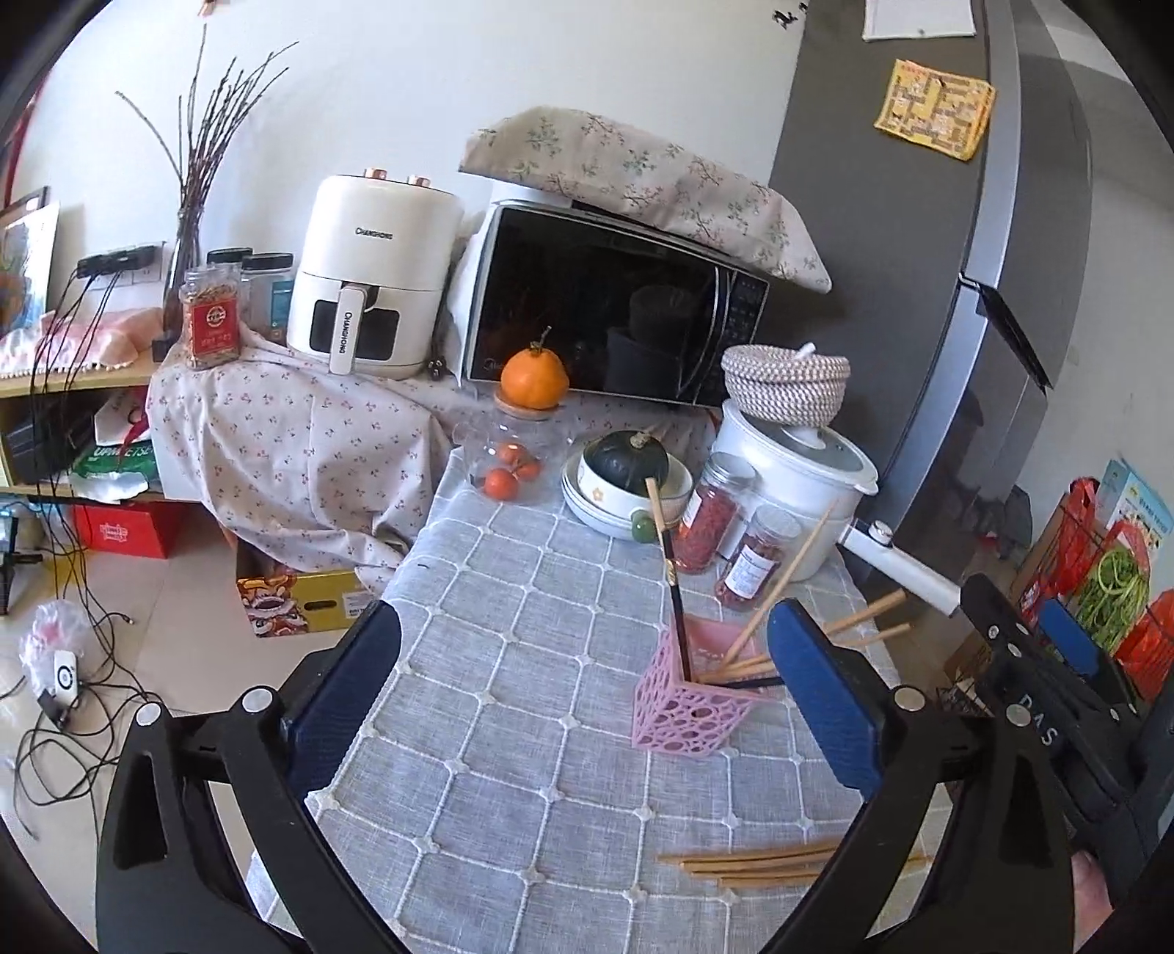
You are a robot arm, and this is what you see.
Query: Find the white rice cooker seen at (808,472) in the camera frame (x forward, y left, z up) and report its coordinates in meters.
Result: (0.478, -0.257, 0.009)
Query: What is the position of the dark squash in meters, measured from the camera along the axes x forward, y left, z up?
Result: (0.565, -0.044, 0.026)
